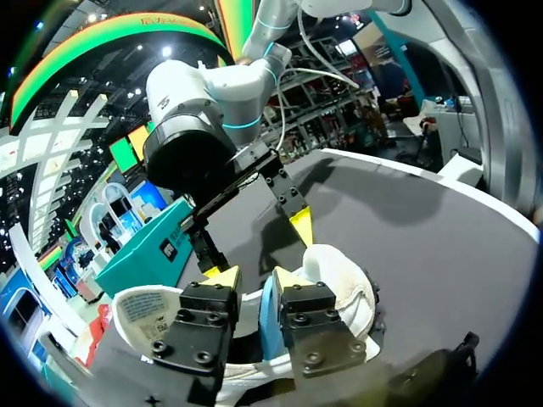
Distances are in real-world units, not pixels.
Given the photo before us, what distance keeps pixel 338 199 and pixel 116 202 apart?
666.5cm

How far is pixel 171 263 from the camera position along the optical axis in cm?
41.6

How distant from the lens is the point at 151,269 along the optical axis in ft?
1.110

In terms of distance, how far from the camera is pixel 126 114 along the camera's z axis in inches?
185.27

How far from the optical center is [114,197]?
4578 millimetres

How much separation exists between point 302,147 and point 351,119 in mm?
926

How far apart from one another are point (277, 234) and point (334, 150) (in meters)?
0.539

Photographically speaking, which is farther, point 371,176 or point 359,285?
point 371,176

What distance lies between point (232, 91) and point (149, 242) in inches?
15.34

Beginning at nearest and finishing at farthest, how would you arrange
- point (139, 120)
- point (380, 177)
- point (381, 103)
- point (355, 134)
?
point (380, 177) < point (355, 134) < point (381, 103) < point (139, 120)

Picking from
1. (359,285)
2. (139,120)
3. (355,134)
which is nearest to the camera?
(359,285)

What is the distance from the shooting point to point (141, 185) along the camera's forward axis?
18.662ft

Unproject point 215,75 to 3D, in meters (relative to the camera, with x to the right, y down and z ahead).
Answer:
(-0.085, -0.221, 0.251)

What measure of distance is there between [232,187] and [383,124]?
3.268 m

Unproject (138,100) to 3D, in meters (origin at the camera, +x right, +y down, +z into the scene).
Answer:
(-4.483, -3.638, 4.517)

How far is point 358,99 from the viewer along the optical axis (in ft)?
6.611

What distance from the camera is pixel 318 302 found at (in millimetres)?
73

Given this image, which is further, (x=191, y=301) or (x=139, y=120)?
(x=139, y=120)

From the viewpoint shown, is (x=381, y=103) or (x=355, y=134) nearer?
(x=355, y=134)

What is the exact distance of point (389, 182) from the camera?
313 mm

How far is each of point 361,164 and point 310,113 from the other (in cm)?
187.2

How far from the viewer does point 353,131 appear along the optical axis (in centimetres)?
218.6

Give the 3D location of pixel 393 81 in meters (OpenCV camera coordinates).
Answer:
(3.227, -2.986, 2.812)
